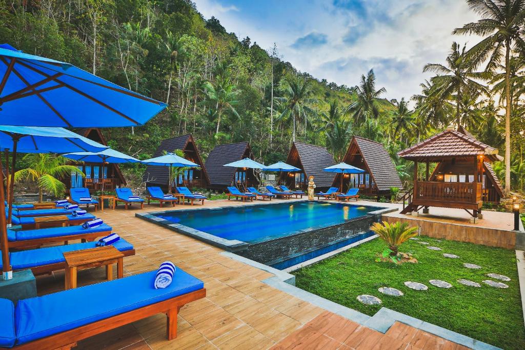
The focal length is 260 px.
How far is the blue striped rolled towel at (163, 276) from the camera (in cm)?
255.3
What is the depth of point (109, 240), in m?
3.921
